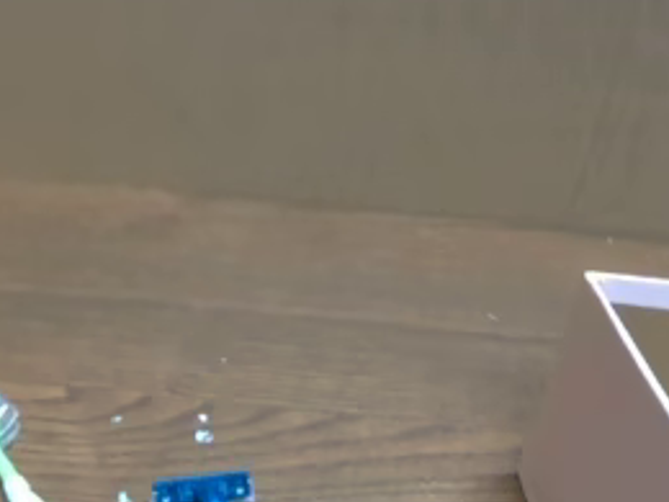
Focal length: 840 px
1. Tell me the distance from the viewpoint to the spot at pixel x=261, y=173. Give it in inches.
24.2 inches
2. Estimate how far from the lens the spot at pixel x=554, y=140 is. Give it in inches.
24.2 inches
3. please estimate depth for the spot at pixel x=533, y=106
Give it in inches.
23.7 inches
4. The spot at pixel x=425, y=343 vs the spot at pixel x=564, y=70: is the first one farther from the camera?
no
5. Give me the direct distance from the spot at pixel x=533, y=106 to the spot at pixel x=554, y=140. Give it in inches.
1.2 inches
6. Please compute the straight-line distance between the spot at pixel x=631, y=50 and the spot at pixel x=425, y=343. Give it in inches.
10.4 inches
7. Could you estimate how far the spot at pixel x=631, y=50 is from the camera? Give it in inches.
23.2 inches
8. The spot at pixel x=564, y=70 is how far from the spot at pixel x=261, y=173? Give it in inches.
8.6 inches
